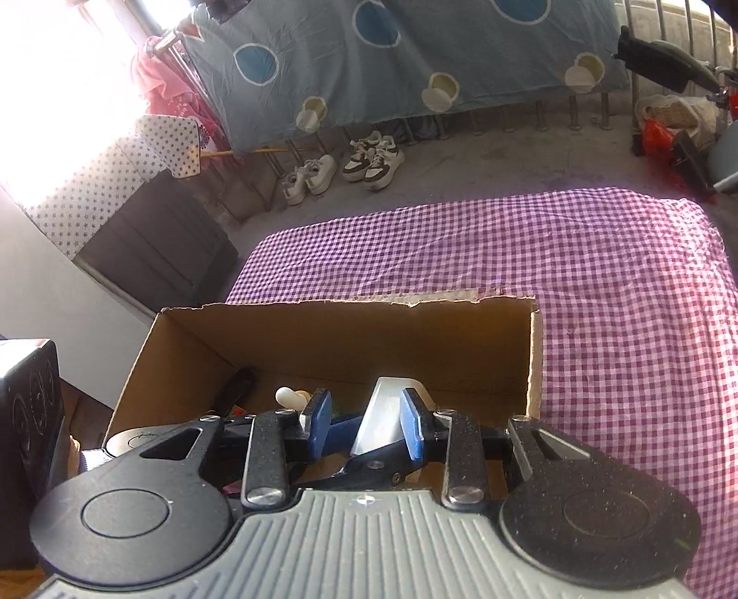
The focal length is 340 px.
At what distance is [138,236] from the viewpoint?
0.904 meters

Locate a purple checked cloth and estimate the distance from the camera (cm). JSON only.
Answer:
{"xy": [600, 323], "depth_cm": 21.9}

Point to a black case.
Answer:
(28, 415)

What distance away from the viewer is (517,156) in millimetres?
1067

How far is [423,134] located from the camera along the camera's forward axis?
1.303 m

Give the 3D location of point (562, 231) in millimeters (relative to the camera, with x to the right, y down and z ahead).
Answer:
(178, -76, 270)

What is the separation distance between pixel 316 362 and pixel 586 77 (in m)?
1.333

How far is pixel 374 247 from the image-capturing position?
0.372 metres

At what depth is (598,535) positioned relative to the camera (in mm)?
40

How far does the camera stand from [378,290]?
33.4cm

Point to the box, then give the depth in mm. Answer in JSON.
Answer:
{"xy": [346, 341], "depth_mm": 212}

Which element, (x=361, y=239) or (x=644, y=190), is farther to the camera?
(x=644, y=190)

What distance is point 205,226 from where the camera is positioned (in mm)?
1175

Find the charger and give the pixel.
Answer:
[385,410]

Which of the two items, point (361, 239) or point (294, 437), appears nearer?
point (294, 437)

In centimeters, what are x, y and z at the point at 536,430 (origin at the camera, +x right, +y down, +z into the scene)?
(4.5, 3.1, 8.0)

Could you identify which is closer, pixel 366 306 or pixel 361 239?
pixel 366 306

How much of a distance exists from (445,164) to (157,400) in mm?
1228

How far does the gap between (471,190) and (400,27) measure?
0.651 meters

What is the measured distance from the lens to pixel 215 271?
1229mm

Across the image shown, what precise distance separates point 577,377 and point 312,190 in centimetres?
136.8
